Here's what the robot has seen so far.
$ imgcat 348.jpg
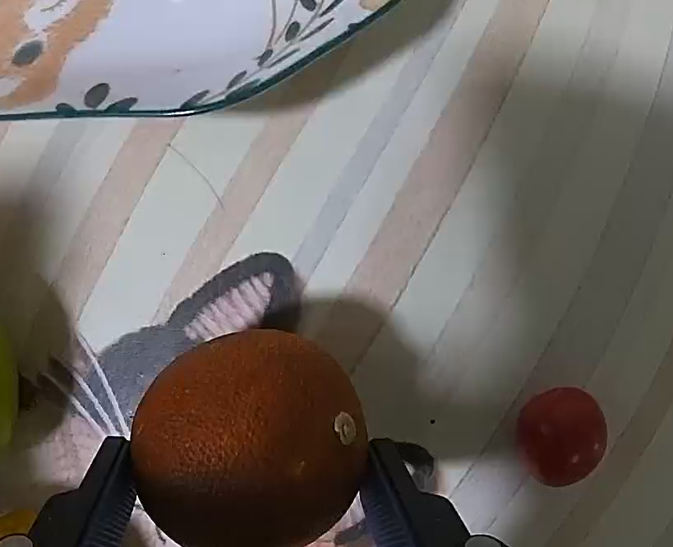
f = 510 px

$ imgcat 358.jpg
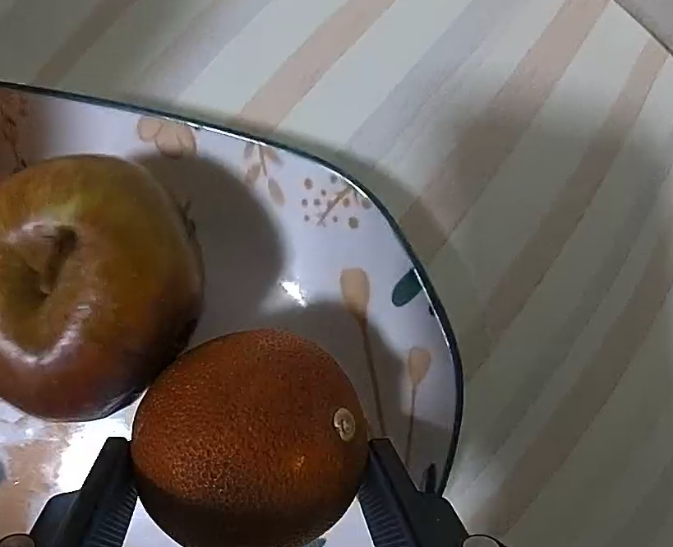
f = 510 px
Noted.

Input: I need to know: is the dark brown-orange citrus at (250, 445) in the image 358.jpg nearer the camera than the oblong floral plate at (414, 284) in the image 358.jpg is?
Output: yep
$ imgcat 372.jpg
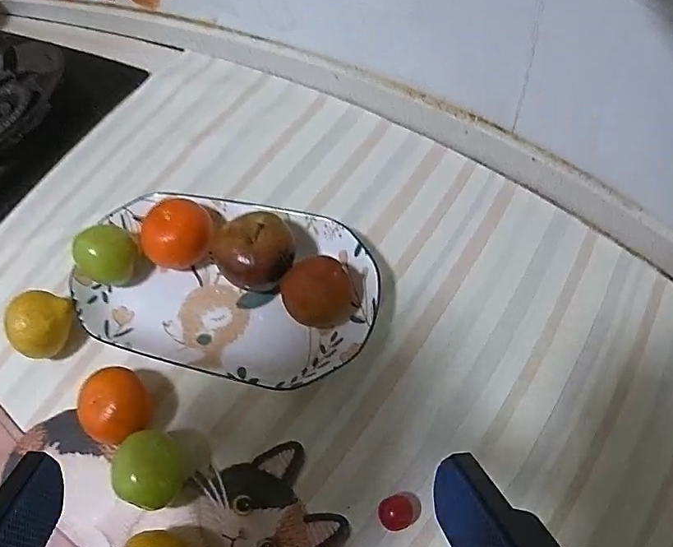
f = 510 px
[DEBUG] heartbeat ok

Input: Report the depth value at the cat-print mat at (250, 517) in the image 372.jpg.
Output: 34.6 cm
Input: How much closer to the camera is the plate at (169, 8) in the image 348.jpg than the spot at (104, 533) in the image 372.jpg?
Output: 19.7 cm
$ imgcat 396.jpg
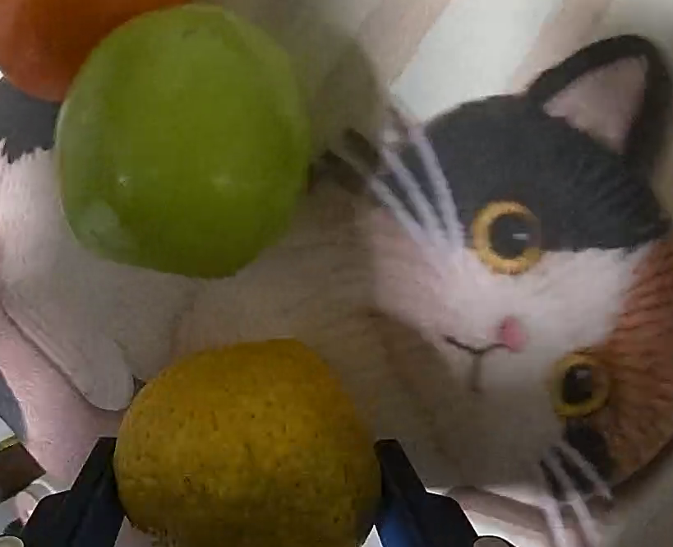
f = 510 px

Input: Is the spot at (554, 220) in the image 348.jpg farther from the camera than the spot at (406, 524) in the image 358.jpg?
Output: yep
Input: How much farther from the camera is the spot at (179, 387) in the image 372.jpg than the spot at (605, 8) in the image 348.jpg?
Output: 25.8 cm
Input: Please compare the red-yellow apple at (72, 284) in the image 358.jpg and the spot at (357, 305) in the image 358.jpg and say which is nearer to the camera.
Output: the red-yellow apple at (72, 284) in the image 358.jpg
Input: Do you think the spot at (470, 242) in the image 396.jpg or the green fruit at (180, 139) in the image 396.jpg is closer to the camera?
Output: the green fruit at (180, 139) in the image 396.jpg
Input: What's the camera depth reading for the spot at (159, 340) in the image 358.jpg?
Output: 10.3 cm
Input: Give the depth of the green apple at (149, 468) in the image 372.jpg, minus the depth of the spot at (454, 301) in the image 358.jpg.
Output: 16.2 cm
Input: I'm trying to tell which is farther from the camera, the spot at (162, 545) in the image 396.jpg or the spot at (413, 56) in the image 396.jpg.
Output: the spot at (413, 56) in the image 396.jpg
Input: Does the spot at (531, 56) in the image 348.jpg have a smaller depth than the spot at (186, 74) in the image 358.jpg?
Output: yep
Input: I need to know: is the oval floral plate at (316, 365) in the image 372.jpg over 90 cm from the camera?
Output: nope
